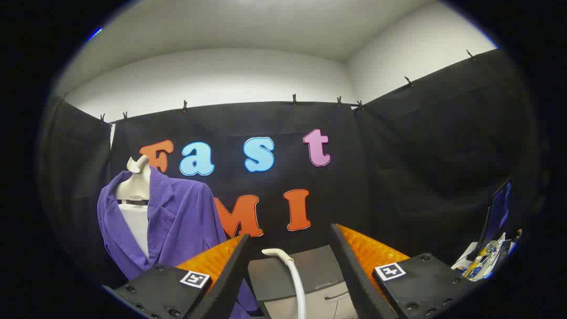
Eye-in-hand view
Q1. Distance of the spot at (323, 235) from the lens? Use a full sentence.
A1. The range from the camera to the spot at (323, 235) is 105.6 cm.

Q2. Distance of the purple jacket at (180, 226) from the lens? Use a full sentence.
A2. The range from the camera to the purple jacket at (180, 226) is 32.5 cm.

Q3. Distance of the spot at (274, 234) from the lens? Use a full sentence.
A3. The range from the camera to the spot at (274, 234) is 97.5 cm.

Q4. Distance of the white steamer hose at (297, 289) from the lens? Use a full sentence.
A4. The range from the camera to the white steamer hose at (297, 289) is 38.1 cm.

